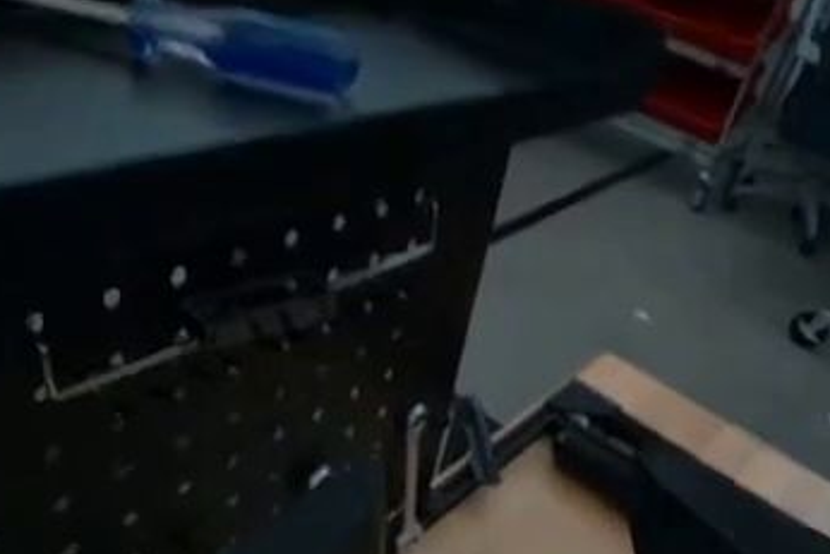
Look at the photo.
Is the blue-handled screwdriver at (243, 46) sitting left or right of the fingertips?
left

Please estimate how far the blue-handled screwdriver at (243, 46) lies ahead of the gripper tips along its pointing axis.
238 millimetres

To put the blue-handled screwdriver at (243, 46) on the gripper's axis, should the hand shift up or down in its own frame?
up

